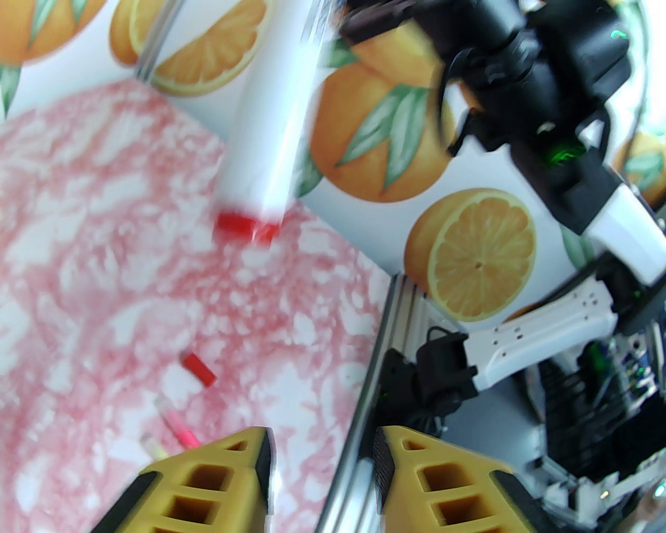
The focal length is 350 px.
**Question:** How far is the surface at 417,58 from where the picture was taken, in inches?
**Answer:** Roughly 19.2 in.

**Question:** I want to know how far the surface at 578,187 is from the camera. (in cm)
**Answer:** Close to 15.2 cm.

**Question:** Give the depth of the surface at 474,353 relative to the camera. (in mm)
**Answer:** Depth: 367 mm.

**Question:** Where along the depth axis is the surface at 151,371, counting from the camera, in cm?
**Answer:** That's 30.9 cm.

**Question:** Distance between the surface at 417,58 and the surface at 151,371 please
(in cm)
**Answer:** roughly 58.3 cm

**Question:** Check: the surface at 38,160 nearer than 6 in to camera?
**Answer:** No

